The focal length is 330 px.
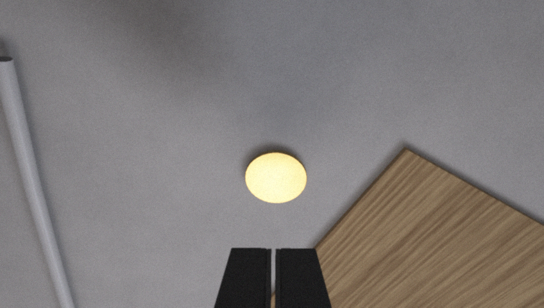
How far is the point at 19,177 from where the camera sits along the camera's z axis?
0.396ft

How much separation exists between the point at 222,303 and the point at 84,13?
83 millimetres

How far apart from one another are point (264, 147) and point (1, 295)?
15.2 centimetres

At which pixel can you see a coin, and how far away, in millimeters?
(276, 176), 113 millimeters

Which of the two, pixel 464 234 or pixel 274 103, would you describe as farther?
pixel 464 234

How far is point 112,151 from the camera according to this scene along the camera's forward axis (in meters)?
0.11

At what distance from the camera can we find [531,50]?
0.298 ft

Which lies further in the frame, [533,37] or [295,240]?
[295,240]

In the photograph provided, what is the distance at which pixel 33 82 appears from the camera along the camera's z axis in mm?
101

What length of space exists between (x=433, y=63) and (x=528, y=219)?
0.07m

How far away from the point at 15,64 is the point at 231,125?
66 mm

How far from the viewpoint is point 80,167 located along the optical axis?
0.12m

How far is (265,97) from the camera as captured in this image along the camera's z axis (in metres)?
0.10

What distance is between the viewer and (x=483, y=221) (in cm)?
12.0

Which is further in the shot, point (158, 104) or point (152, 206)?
point (152, 206)

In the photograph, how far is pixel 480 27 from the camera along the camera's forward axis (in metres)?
0.09

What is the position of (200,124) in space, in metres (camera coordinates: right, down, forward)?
(-0.023, -0.010, 0.107)

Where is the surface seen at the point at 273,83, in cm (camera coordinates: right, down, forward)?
(0.0, -2.1, 9.9)
